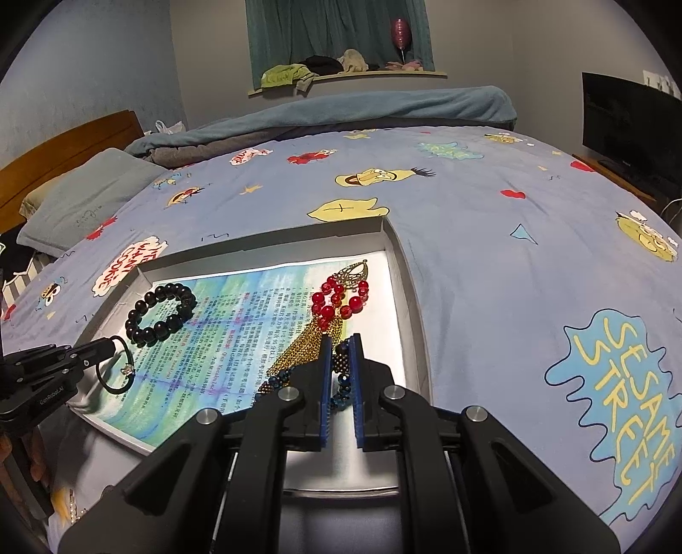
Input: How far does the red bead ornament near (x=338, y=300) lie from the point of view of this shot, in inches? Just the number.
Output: 7.4
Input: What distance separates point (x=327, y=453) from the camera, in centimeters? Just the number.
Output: 10.7
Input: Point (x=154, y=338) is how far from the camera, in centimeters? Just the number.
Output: 18.7
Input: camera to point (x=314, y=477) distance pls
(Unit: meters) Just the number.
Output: 0.097
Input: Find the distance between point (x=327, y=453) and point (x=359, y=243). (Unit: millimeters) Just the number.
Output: 166
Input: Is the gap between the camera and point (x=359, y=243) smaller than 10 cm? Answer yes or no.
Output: no
